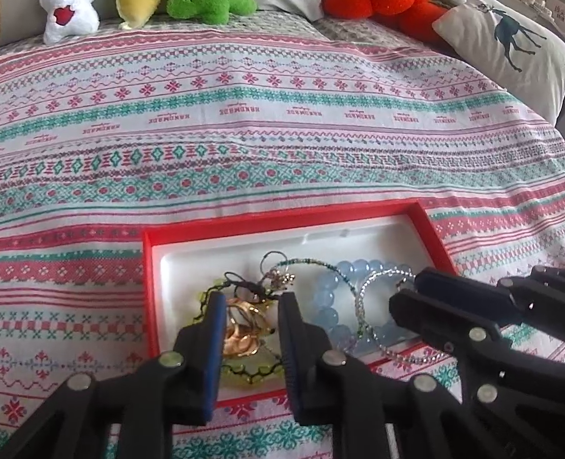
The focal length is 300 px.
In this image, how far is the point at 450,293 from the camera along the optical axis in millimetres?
128

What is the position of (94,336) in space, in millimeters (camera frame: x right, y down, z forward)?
(-112, 66, 149)

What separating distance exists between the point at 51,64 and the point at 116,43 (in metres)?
0.090

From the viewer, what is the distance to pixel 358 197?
0.247m

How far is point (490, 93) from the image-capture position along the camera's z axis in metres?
0.360

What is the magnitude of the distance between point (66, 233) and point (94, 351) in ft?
0.289

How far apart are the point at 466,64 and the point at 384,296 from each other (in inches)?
17.44

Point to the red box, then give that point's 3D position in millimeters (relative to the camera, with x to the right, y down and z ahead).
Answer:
(287, 225), at (3, -3, 178)

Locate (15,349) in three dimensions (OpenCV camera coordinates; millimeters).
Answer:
(-162, 76, 121)

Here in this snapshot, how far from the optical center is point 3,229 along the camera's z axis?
0.164 meters

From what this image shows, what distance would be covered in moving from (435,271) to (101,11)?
62.7 cm

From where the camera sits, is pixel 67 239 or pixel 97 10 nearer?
pixel 67 239

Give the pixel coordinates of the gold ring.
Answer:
(240, 335)

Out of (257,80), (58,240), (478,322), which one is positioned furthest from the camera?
(257,80)

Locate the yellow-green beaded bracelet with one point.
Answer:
(248,372)

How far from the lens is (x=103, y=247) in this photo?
180 millimetres

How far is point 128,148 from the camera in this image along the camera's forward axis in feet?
0.730

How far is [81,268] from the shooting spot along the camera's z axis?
170mm

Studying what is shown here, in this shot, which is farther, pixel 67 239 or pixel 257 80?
pixel 257 80

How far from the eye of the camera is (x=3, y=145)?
0.704 ft
